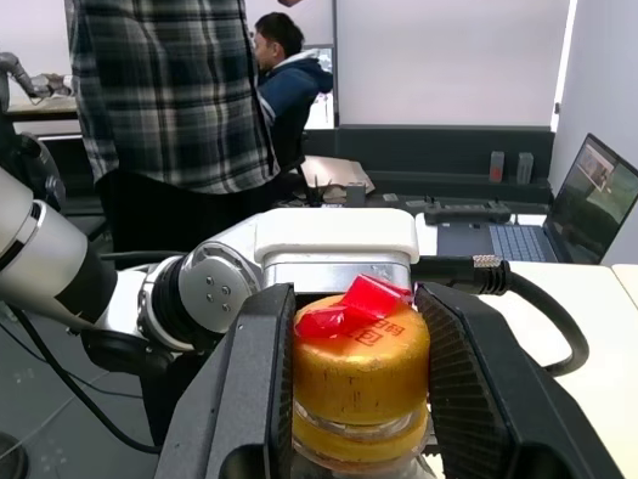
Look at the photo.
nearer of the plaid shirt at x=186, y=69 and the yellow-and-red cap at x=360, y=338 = yellow-and-red cap
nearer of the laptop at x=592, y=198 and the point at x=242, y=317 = point at x=242, y=317
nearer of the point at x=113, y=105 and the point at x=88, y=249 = point at x=88, y=249
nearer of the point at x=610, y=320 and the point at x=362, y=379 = point at x=362, y=379
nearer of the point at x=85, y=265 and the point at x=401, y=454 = point at x=401, y=454
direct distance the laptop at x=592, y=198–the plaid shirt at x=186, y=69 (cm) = 76.2
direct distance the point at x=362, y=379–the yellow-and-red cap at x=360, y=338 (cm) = 0.8
